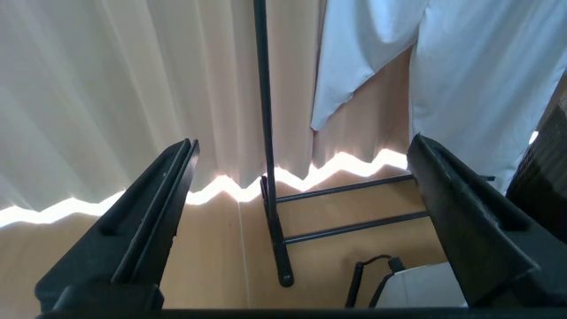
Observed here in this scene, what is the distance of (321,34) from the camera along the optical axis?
2.402ft

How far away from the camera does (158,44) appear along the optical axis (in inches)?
26.97

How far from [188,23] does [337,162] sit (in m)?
0.653

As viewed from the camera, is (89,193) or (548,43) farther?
(89,193)

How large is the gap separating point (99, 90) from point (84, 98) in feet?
0.152

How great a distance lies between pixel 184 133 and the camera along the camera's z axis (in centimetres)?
85.4

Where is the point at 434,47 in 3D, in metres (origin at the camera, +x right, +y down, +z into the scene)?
(0.313, -0.226, 0.576)

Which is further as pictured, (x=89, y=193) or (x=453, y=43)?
(x=89, y=193)

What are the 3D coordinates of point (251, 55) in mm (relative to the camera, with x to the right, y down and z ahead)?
(-72, -265, 734)

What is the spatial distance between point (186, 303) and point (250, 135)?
49.9 cm

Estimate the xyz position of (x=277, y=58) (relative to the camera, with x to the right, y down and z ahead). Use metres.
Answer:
(-0.004, -0.267, 0.758)

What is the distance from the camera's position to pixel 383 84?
839 mm

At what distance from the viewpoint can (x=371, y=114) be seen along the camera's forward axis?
932 mm

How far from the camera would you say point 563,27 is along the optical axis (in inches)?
18.56

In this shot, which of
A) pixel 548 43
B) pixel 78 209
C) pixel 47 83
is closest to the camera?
pixel 548 43

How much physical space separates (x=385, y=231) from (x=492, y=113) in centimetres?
43.1

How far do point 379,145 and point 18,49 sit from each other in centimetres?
103.0

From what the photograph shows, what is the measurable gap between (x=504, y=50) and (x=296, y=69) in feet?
1.527

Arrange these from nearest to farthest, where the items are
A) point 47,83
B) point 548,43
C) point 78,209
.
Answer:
point 548,43 < point 47,83 < point 78,209

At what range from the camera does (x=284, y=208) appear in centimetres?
94.9

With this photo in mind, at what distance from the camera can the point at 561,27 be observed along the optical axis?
1.552 ft

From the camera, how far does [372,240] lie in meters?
0.848

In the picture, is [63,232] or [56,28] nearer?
[56,28]
